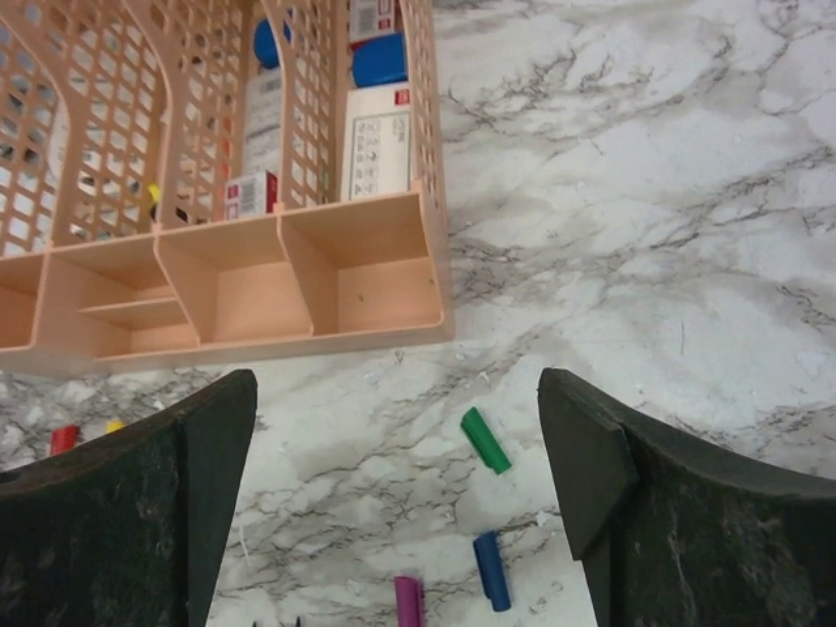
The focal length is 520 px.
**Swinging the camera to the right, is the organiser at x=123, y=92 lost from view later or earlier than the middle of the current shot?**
Earlier.

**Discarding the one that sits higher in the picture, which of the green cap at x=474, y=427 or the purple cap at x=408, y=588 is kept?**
The purple cap.

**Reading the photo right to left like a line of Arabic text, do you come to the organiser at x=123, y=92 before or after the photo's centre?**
After.

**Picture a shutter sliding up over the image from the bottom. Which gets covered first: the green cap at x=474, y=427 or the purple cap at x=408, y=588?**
The purple cap.

